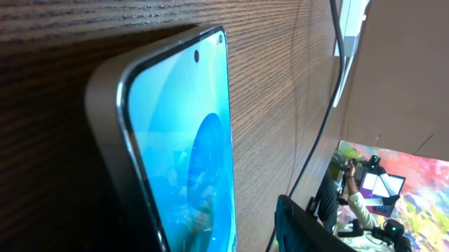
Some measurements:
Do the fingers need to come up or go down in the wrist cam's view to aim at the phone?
up
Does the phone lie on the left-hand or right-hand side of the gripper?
left
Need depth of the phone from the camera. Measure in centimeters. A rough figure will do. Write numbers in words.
six centimetres
